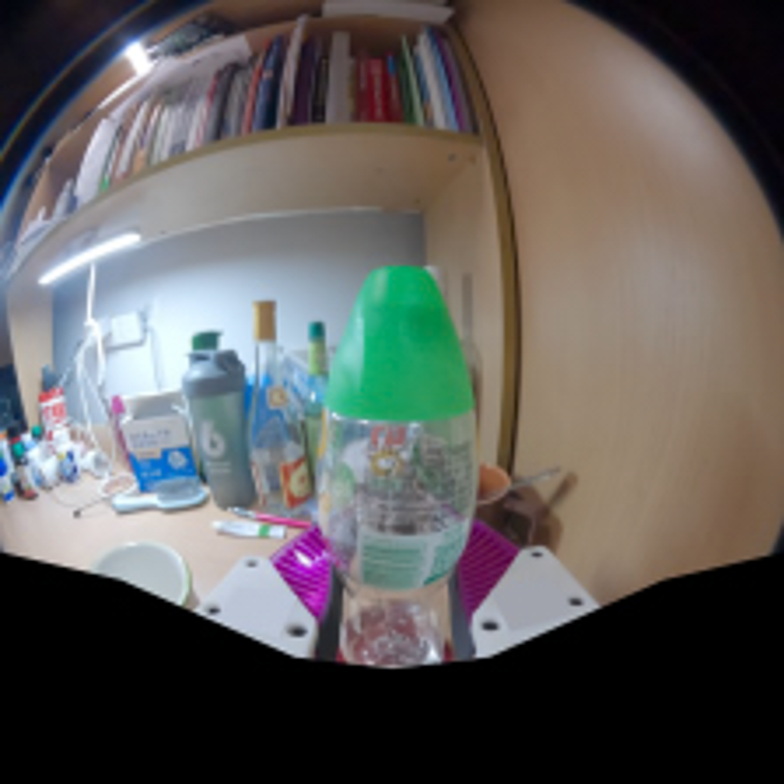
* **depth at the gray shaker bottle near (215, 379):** 325 mm
